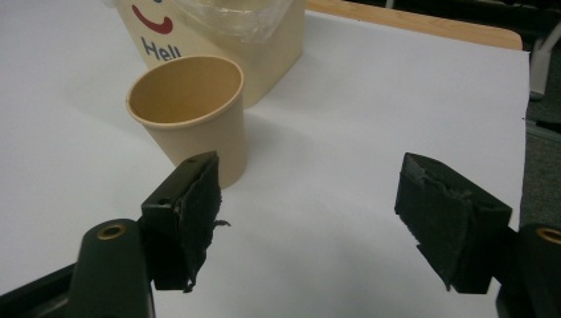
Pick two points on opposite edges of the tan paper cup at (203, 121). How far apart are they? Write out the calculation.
Real size ≈ 6.1 cm
Opposite edges: (142, 124), (243, 120)
Apparent size = √((243 − 142)² + (124 − 120)²) = 101 px
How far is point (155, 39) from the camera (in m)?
0.259
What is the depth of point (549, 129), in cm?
108.0
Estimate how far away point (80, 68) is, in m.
0.355
